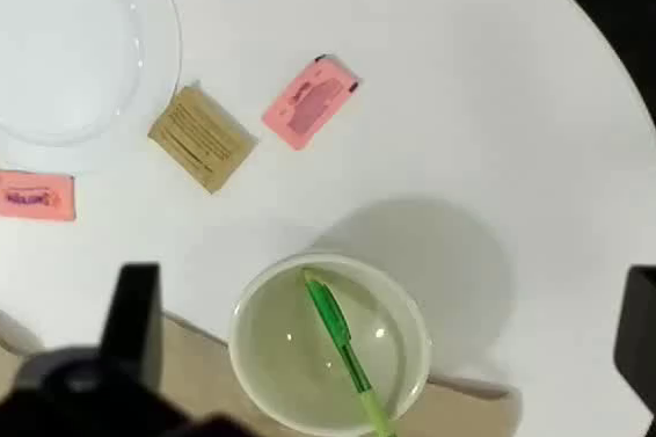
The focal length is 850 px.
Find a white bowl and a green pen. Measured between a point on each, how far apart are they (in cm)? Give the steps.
White bowl: at (285, 358), depth: about 60.9 cm
Green pen: at (327, 306), depth: about 59.4 cm
Gap in the image plane: about 4.8 cm
Depth gap = 60.9 - 59.4 = 1.5 cm
Total distance = sqrt(gap in the image plane^2 + depth gap^2) = sqrt(4.8^2 + 1.5^2) = 5.0 cm
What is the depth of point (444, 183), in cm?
57.2
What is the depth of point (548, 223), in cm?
57.0
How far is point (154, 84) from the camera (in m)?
0.583
